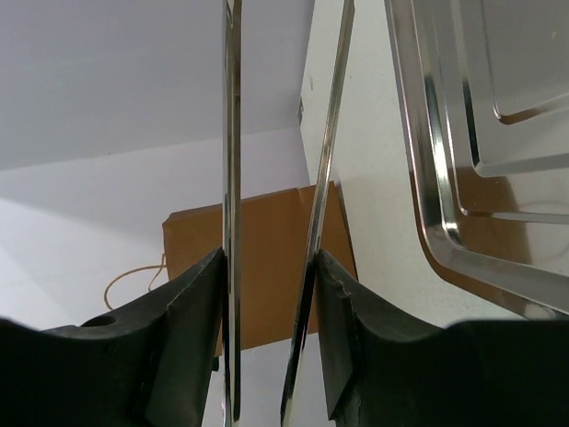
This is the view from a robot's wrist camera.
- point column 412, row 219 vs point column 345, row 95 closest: Point column 412, row 219.
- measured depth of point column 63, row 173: 0.950 m.
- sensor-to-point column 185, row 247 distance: 0.541 m.
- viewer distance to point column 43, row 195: 0.941 m.
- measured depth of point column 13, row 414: 0.037 m.
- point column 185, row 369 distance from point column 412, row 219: 0.244 m.
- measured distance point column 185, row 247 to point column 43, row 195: 0.636 m.
